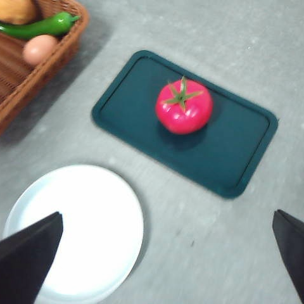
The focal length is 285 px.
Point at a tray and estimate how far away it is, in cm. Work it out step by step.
Pixel: (239, 159)
Edge pixels: (112, 81), (259, 161)
Apparent size = √((259 - 112)² + (161 - 81)²) = 167 px
Actual size ≈ 26.5 cm
Depth = focal length × actual size / apparent size = 285 × 26.5 / 167 = 45.2 cm
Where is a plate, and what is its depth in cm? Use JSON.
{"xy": [81, 235], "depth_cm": 39.7}
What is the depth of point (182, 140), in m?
0.440
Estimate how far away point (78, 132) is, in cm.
44.9
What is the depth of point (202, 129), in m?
0.446
